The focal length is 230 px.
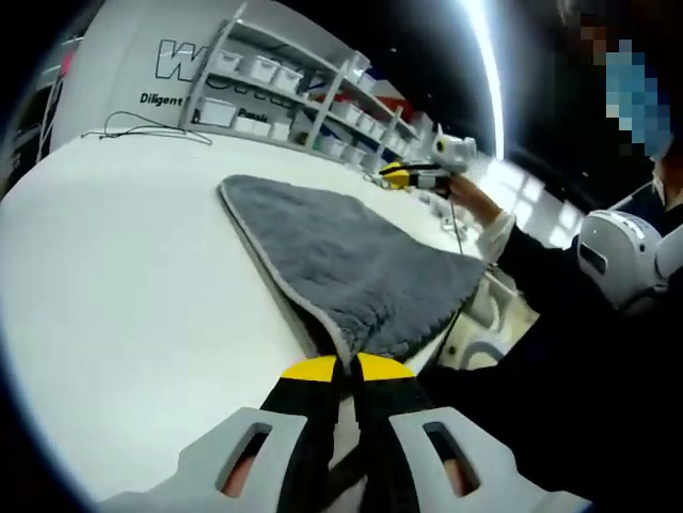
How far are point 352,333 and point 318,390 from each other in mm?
59

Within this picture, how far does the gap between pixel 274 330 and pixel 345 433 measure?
3.06 inches

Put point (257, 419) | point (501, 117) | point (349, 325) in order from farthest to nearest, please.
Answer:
point (501, 117) → point (349, 325) → point (257, 419)

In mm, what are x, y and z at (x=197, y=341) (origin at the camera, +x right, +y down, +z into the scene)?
(-84, 48, 102)

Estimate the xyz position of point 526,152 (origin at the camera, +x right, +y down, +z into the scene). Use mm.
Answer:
(3976, -2287, 3386)

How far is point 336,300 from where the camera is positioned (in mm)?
161

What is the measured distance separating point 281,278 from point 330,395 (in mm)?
110

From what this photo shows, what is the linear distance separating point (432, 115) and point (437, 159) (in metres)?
5.596

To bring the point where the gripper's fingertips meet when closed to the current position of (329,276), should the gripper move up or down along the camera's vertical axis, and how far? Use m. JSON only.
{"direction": "up", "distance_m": 0.034}

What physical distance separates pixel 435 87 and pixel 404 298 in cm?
474.1

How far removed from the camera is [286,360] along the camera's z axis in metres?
0.121

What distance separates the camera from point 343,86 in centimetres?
255.1

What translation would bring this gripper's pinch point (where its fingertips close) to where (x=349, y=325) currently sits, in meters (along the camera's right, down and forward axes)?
(0.005, -0.007, 0.015)

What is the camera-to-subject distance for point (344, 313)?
0.149 metres

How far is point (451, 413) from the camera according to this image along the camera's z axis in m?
0.057

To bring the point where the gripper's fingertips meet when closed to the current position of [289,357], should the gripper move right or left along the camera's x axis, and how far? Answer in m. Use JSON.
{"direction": "left", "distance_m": 0.031}

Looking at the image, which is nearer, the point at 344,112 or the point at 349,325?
the point at 349,325

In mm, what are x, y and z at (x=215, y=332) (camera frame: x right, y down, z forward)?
(-77, 45, 113)

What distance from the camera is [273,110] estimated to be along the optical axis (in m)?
2.457

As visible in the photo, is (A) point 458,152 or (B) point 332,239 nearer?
(B) point 332,239

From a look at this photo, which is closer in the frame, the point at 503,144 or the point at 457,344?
the point at 457,344

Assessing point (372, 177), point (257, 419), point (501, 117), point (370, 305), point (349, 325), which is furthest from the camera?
point (501, 117)

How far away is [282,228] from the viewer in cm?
23.8

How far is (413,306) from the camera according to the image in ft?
0.653

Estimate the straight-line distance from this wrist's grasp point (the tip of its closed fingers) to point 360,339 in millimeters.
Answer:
14

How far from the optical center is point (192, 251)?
0.523 ft

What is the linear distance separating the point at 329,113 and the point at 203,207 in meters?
2.849
